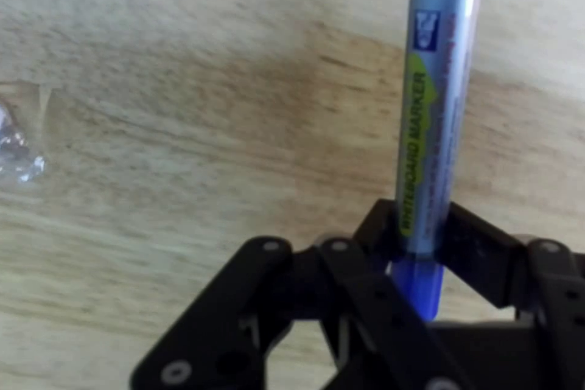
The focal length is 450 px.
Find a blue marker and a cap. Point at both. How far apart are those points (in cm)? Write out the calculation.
Blue marker: pixel (434, 122), depth ≈ 12.7 cm
Cap: pixel (419, 289), depth ≈ 9.8 cm
Difference across the image ≈ 4.1 cm
Depth difference = 12.7 - 9.8 = 2.9 cm
Straight-line distance = sqrt(difference across the image^2 + depth difference^2) = sqrt(4.1^2 + 2.9^2) = 5.0 cm
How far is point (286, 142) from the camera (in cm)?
18.4
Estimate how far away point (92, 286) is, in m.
0.202
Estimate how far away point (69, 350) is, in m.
0.213
